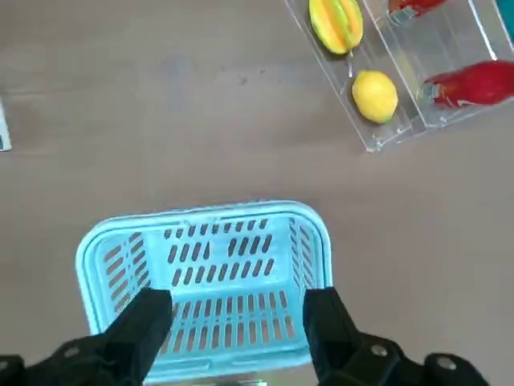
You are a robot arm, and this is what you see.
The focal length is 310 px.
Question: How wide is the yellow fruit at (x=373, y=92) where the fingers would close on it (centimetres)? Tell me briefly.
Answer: Around 7.5 centimeters across.

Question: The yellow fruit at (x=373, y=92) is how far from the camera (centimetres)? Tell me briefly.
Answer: 48.0 centimeters from the camera.

